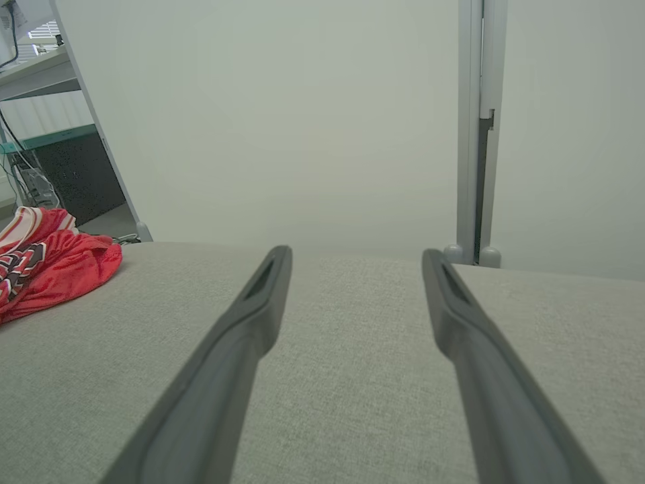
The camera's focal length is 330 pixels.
Question: Taking 1000 mm as the threshold, is the jersey at [13, 275] beyond it from the camera?
[1] No [2] Yes
Answer: 1

Question: Taking 1000 mm as the threshold, is the point at [235, 152] beyond it from the camera?
[1] No [2] Yes
Answer: 1

Question: Taking 560 mm as the threshold, is the point at [58, 58] beyond it from the camera?
[1] No [2] Yes
Answer: 2

Question: Taking 300 mm as the threshold, is the point at [195, 253] beyond it from the camera?
[1] Yes [2] No
Answer: 1

Question: Taking 290 mm as the threshold, is the point at [306, 54] beyond it from the camera?
[1] Yes [2] No
Answer: 1

Question: Taking 300 mm as the threshold, is the point at [496, 139] beyond it from the camera?
[1] Yes [2] No
Answer: 1

